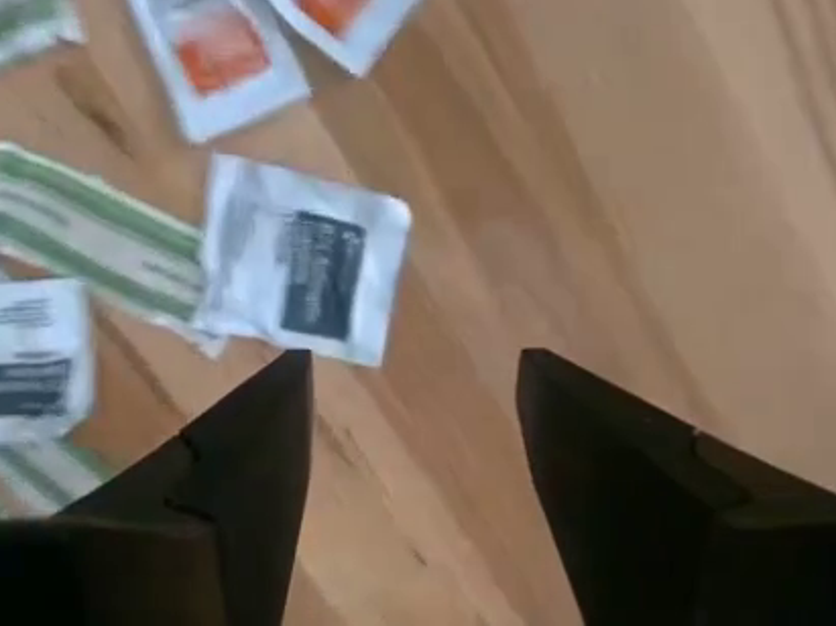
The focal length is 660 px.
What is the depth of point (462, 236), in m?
0.176
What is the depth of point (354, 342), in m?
0.190
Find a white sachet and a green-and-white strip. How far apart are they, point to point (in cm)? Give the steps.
White sachet: at (306, 236), depth ≈ 18.2 cm
Green-and-white strip: at (53, 218), depth ≈ 19.1 cm
Offset in the image plane ≈ 7.4 cm
Depth offset = 19.1 − 18.2 = 0.9 cm
Total distance = √(offset in the image plane² + depth offset²) = √(7.4² + 0.9²) = 7.5 cm
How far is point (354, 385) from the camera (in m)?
0.195
